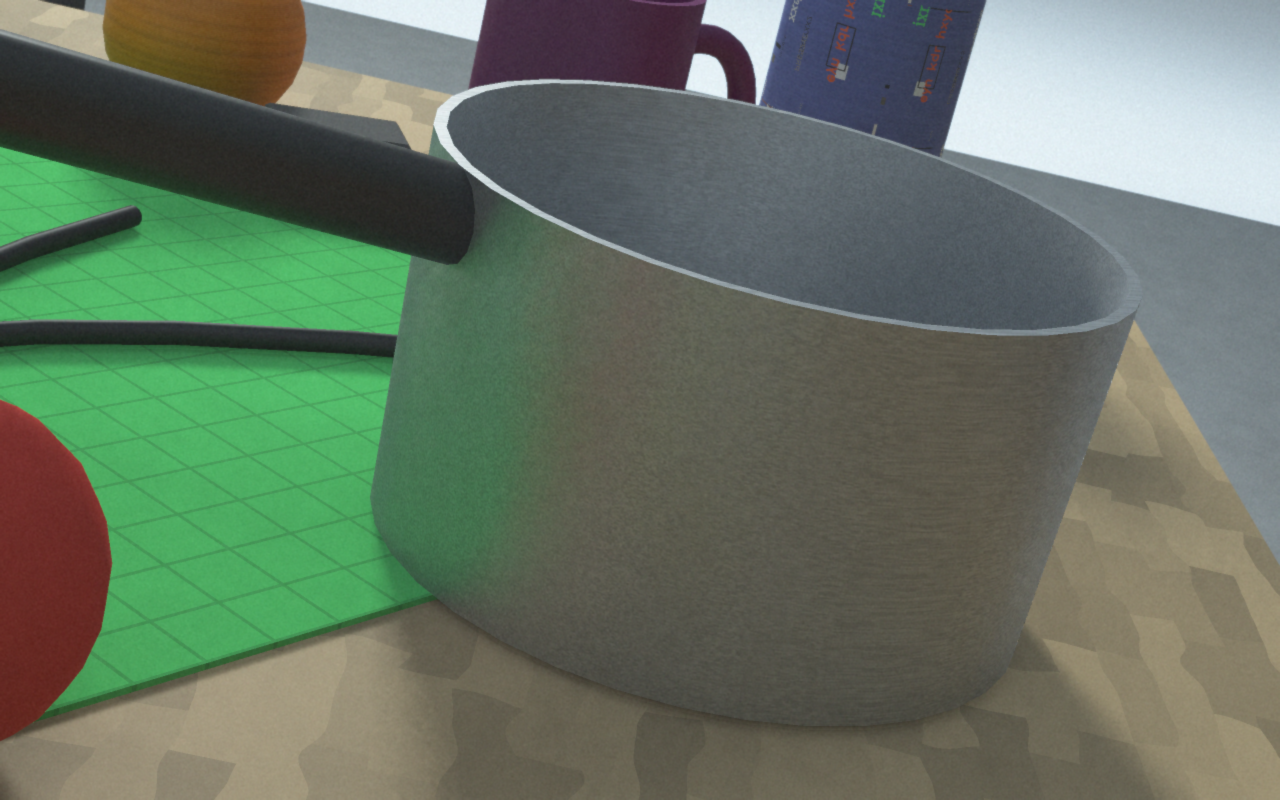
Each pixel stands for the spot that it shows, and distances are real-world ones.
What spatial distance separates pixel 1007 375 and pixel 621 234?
0.17 metres

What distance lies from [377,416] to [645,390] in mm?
150

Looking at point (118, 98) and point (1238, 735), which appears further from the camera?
point (1238, 735)

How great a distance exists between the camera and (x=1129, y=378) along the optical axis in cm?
76.9

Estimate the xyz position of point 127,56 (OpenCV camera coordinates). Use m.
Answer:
(-0.179, -0.120, 0.762)

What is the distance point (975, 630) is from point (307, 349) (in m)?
0.22

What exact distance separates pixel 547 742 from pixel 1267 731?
0.19 meters

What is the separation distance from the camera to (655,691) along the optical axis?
1.544ft

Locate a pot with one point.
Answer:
[670, 398]

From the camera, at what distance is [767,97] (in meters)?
0.84

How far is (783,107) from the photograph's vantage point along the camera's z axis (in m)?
0.83

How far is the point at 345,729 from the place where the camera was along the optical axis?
435 millimetres

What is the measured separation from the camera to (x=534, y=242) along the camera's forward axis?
0.45m

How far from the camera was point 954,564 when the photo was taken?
1.552 ft

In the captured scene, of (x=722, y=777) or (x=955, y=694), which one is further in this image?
(x=955, y=694)

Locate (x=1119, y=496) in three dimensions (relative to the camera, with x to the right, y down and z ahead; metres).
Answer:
(0.144, 0.029, 0.657)

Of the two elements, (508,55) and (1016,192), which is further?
(508,55)

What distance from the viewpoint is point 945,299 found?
1.923 ft
